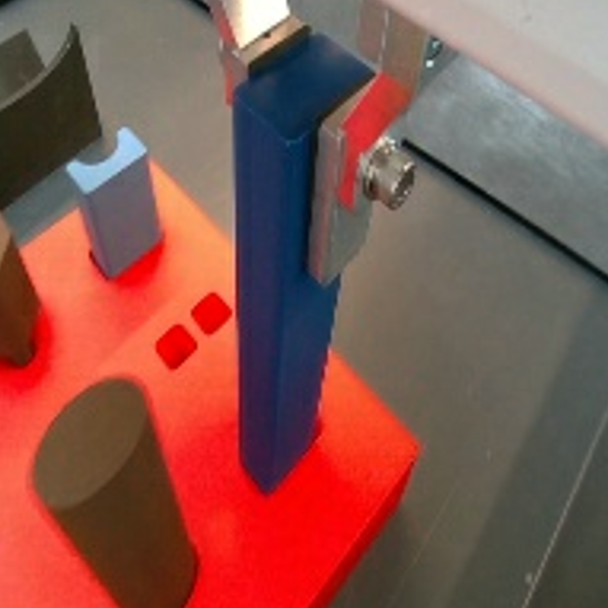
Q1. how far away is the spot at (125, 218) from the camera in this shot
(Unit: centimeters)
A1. 27.4 centimeters.

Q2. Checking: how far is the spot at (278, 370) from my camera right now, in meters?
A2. 0.167 meters.

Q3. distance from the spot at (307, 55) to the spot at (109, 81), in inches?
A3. 15.8 inches.

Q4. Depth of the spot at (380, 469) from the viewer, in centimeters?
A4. 23.9 centimeters.

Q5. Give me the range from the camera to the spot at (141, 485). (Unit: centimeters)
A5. 13.6 centimeters.

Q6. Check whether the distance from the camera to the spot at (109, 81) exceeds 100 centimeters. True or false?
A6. False.

